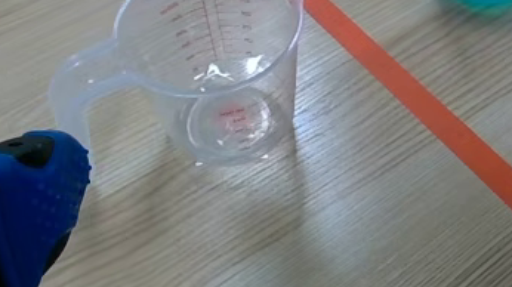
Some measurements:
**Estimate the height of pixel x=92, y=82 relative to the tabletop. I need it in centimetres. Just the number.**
7

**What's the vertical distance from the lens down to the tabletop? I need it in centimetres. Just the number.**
29

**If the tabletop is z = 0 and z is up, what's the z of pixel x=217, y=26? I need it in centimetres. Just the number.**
4

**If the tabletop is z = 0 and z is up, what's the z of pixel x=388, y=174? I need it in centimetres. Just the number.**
0

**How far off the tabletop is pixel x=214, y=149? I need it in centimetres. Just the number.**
2

